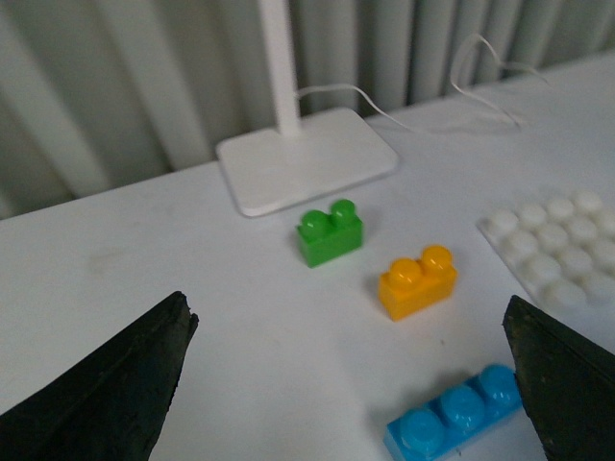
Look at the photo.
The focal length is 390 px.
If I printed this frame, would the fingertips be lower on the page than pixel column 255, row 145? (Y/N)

Y

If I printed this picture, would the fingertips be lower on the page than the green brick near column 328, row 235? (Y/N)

Y

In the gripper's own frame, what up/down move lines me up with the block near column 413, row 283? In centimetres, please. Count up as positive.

-14.1

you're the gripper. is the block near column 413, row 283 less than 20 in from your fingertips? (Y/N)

Y

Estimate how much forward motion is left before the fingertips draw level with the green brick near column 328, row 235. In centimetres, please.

27.2

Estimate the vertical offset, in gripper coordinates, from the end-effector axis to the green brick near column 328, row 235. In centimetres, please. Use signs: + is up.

-13.5

